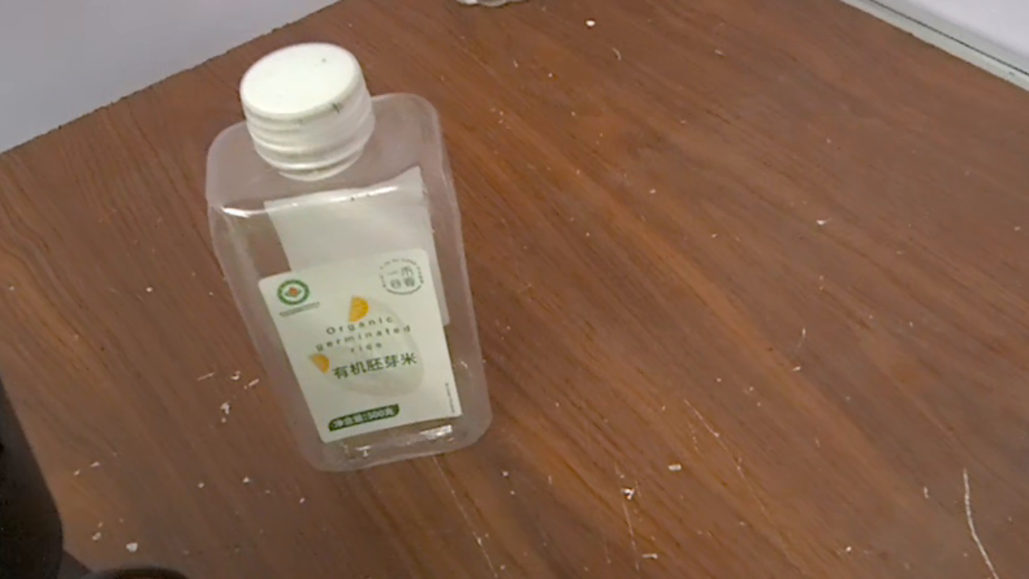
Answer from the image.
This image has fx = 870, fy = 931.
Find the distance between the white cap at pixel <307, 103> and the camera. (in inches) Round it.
11 in
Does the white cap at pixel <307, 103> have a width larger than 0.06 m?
nope
